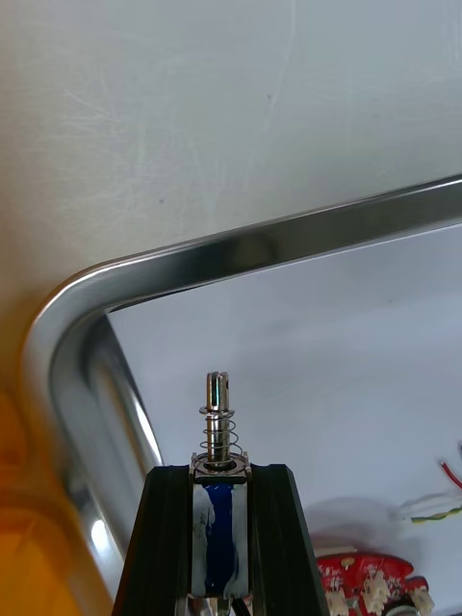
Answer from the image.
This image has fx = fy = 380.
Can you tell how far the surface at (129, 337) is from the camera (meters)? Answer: Depth: 0.137 meters.
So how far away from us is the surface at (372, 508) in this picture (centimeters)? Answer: It's about 17.2 centimeters away.
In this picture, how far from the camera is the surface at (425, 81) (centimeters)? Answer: 12.5 centimeters from the camera.
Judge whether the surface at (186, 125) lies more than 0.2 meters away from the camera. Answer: No
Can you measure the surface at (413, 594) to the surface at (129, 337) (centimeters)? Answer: 17.8 centimeters
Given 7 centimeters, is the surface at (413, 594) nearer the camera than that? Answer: No
